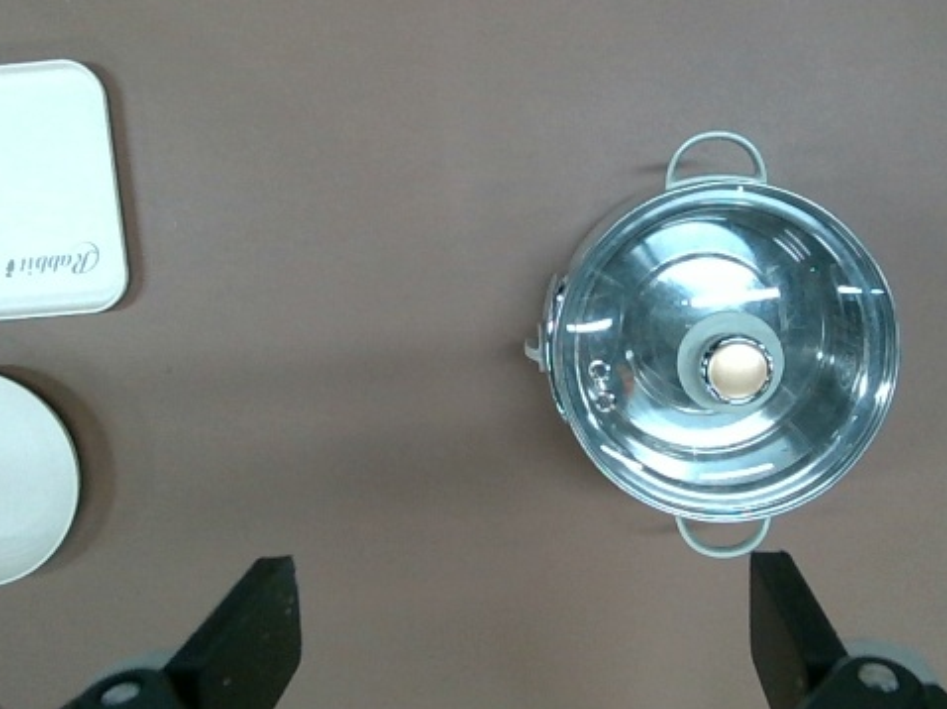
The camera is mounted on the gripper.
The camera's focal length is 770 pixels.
Prompt: left or right of the gripper, the pot at (718, 353)?
[A] left
[B] right
Response: [B]

Prompt: Along the approach direction, how far is the pot at (718, 353) past the fingertips?
[A] 57.4 cm
[B] 32.4 cm
Response: [B]

